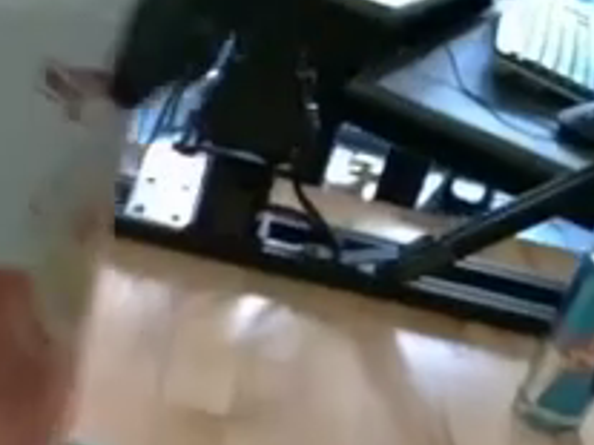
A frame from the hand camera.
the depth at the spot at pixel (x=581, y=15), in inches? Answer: Roughly 56.2 in.
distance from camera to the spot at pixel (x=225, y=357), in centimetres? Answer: 65.4 cm, roughly.
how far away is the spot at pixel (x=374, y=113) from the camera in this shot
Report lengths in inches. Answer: It's roughly 40.3 in from the lens.
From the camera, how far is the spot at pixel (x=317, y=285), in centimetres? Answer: The spot at pixel (x=317, y=285) sits about 76.9 cm away.
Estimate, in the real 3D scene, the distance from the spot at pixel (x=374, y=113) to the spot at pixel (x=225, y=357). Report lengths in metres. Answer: Looks like 0.444 m.
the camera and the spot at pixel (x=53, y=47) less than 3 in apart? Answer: No
